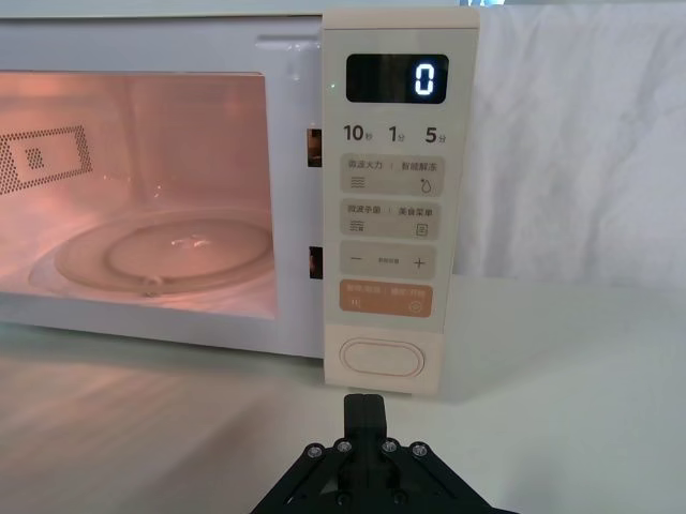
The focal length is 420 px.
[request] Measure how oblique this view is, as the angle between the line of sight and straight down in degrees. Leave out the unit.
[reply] 67
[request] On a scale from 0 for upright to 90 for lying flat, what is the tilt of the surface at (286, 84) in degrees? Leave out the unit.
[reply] 0
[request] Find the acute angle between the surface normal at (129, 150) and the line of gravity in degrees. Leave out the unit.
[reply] 88
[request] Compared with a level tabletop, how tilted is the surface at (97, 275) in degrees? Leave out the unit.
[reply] 1
